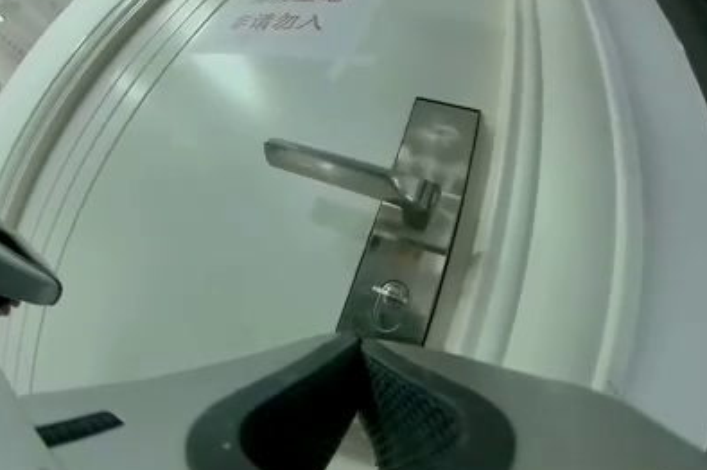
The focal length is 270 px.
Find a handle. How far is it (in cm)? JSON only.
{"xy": [402, 191], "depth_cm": 18.0}
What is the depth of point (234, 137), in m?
0.30
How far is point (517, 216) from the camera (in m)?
0.20
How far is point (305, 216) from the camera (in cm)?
25.3
